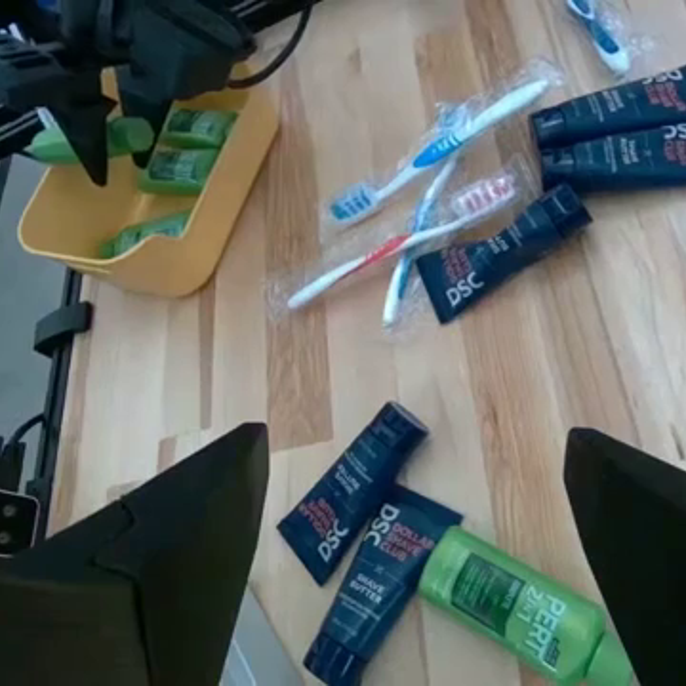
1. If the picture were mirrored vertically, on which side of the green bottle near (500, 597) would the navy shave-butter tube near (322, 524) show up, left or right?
left
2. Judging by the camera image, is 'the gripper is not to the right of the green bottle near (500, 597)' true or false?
true
